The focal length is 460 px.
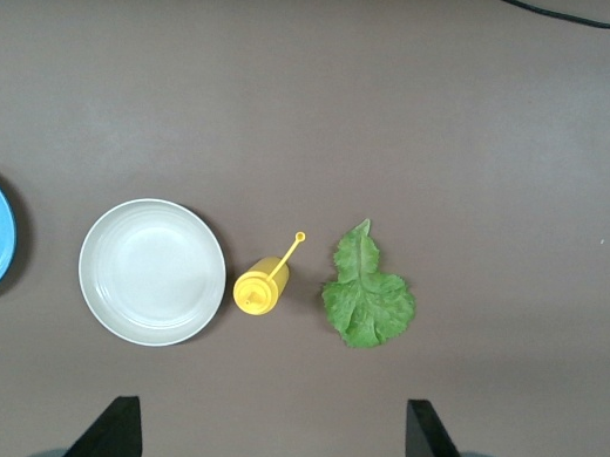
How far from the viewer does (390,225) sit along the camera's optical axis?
0.61 metres

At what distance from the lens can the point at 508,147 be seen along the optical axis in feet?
1.94

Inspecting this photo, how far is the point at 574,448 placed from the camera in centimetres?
61.2

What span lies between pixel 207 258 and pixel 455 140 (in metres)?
0.36

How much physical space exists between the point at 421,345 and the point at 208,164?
0.38 meters

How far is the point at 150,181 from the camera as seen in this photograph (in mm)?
617

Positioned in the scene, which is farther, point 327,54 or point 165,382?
point 165,382

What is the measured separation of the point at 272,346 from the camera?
2.047 feet

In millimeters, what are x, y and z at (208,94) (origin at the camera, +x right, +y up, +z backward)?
(-127, 177, -606)

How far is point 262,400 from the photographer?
62.9 centimetres

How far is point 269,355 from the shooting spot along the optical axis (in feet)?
2.05

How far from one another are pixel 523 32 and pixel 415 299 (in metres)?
0.37

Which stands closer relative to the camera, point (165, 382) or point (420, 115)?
point (420, 115)

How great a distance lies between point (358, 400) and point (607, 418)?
34.3 centimetres

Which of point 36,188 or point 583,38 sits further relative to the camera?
point 36,188

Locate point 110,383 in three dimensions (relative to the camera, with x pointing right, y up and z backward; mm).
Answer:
(-277, -222, -638)

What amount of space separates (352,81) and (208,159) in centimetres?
21.6

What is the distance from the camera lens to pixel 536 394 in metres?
0.61

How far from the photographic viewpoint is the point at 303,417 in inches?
24.73

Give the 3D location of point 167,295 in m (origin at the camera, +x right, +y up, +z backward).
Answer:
(-0.189, -0.093, -0.621)

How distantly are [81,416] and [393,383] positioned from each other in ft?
1.48
